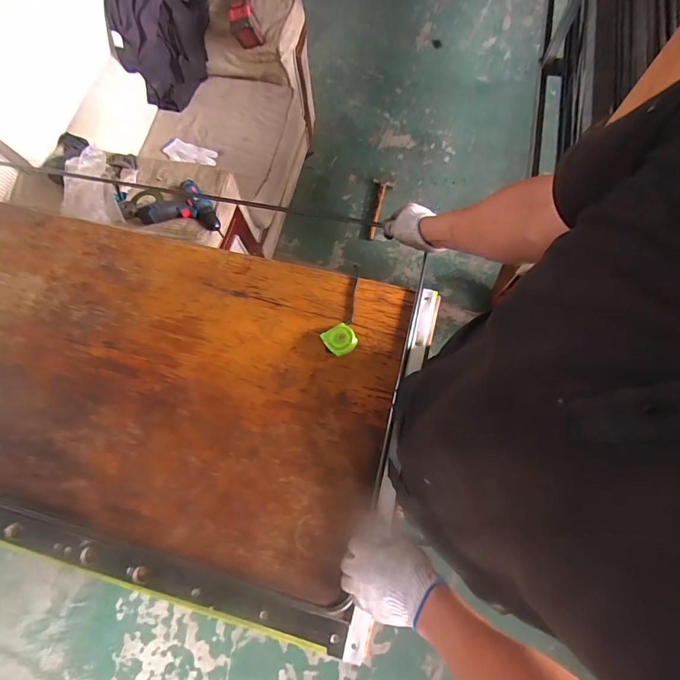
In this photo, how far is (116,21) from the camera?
1.29m

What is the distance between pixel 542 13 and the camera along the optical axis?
202.0 centimetres

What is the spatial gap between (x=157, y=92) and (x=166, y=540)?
4.973ft

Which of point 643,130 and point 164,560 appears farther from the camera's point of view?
point 164,560

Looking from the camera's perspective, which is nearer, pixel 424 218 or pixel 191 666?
pixel 424 218

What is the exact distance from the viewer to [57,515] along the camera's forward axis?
677 mm

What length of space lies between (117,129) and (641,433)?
1.69 metres

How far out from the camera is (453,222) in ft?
2.03

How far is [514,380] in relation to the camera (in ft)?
0.88

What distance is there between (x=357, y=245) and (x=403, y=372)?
1.03 metres

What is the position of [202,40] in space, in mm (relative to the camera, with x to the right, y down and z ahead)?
(-510, -1114, 1411)

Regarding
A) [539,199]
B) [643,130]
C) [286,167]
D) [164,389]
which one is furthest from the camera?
[286,167]

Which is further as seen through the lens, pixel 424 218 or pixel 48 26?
pixel 48 26

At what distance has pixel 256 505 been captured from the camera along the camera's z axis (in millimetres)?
666

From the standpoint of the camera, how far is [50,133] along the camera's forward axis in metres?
1.18

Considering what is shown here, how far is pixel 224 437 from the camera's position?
2.318ft

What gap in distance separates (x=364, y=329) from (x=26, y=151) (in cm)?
116.4

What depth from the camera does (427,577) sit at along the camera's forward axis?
51.1 centimetres

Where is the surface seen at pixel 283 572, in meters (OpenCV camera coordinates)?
(-0.095, 0.389, 0.634)

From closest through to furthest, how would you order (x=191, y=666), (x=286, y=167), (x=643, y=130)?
(x=643, y=130), (x=191, y=666), (x=286, y=167)

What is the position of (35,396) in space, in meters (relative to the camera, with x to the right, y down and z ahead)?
(-0.598, 0.110, 0.745)

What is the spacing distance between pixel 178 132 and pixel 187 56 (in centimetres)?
27.2

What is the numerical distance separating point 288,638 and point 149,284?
70.2 cm
